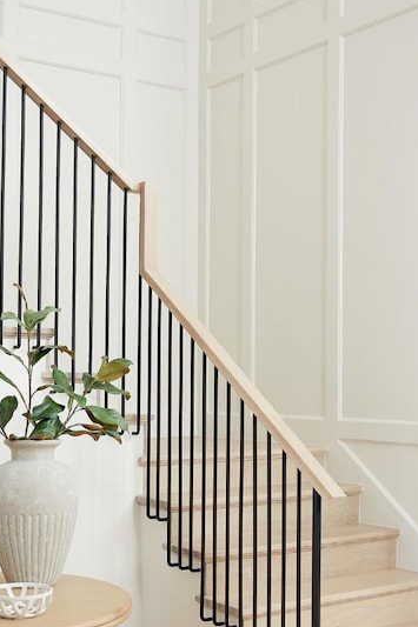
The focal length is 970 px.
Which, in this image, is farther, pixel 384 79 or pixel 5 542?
pixel 384 79

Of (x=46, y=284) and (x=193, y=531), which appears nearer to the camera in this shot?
(x=193, y=531)

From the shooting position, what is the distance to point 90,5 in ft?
17.0

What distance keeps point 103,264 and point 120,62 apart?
1.10 meters

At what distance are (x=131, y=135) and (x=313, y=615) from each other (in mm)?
3147

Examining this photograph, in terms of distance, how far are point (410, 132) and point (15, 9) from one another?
2.04 metres

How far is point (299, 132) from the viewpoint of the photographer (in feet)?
16.6

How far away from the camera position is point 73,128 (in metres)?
3.57

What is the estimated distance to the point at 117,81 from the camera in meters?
5.30

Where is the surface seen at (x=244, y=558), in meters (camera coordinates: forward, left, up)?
(3.71, -0.14, -0.95)

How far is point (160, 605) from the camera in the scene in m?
3.76

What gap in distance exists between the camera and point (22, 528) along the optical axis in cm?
267

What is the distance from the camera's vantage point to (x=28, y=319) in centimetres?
296

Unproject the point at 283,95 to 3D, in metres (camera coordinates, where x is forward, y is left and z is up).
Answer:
(5.15, -0.38, 1.12)

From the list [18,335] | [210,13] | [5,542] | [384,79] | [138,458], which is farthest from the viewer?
[210,13]

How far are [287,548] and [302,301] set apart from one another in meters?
1.50

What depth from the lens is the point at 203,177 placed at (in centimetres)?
565

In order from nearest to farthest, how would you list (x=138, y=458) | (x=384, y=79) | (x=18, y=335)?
(x=18, y=335) → (x=138, y=458) → (x=384, y=79)

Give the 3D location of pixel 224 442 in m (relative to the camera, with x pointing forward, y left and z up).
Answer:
(5.06, -0.08, -0.68)

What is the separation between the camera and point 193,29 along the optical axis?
18.7 ft

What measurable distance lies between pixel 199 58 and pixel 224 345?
5.45 ft

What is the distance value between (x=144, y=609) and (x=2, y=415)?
1.38 meters
